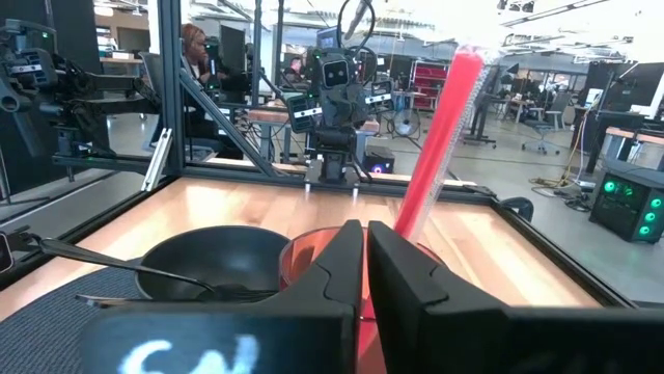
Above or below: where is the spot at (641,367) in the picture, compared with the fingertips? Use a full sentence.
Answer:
In the picture, the spot at (641,367) is below the fingertips.
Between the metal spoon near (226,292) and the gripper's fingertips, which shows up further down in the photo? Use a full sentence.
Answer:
In the photo, the metal spoon near (226,292) appears further down.
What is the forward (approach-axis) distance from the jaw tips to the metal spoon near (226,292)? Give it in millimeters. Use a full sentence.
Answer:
Depth-wise, along the approach, the metal spoon near (226,292) lies in front of the fingers by 196mm.
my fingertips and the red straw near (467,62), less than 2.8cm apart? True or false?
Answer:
false
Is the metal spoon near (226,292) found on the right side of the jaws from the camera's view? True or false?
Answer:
false
